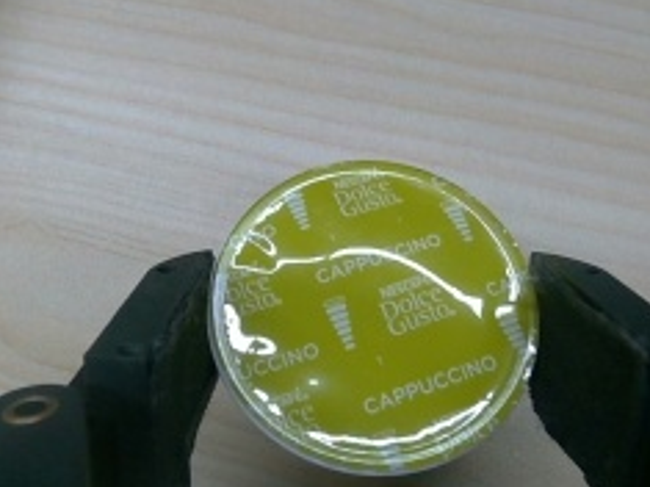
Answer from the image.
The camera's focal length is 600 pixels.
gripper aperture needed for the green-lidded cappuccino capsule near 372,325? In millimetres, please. about 45 millimeters
